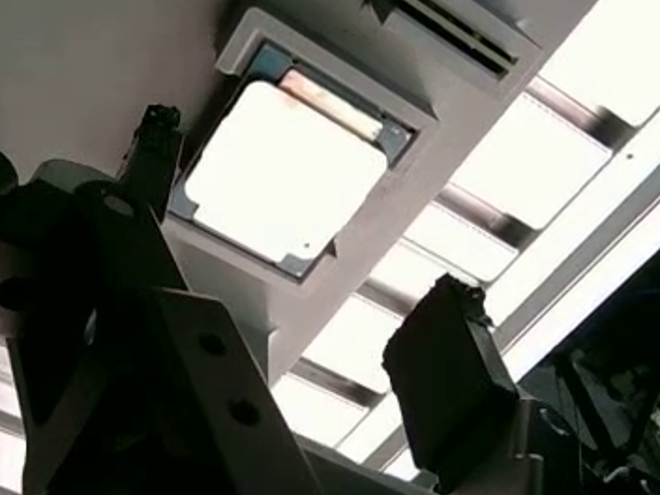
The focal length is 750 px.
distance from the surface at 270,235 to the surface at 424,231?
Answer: about 54 mm
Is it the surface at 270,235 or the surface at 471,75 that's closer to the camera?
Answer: the surface at 471,75
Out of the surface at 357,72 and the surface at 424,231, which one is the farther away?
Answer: the surface at 424,231
